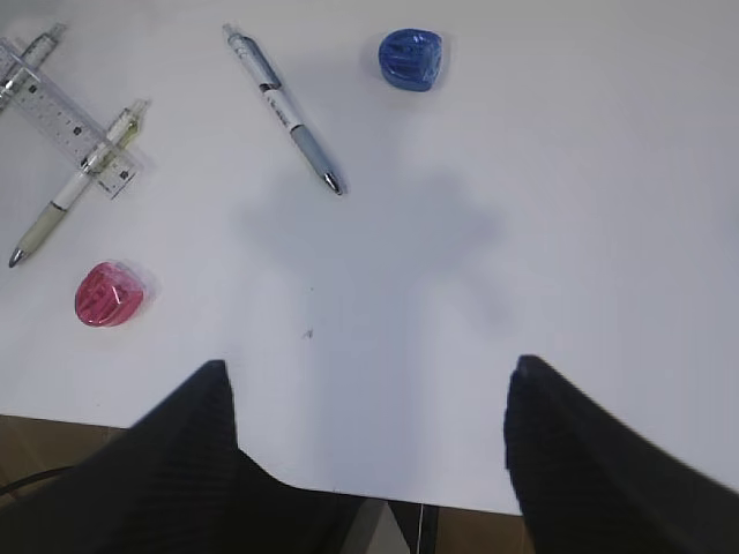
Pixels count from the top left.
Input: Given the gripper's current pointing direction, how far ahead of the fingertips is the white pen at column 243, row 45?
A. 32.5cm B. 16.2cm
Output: A
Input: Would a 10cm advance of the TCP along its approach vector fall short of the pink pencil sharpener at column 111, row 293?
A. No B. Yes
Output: B
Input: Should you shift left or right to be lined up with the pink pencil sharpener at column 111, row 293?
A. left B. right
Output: A
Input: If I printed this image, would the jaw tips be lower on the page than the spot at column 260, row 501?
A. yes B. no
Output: B
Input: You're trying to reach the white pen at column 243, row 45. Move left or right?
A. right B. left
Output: B
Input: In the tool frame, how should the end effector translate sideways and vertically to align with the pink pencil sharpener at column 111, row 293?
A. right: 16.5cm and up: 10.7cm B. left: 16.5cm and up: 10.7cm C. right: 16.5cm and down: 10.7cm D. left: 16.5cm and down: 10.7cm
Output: D
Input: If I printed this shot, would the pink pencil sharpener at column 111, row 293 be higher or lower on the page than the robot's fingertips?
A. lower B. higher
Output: B
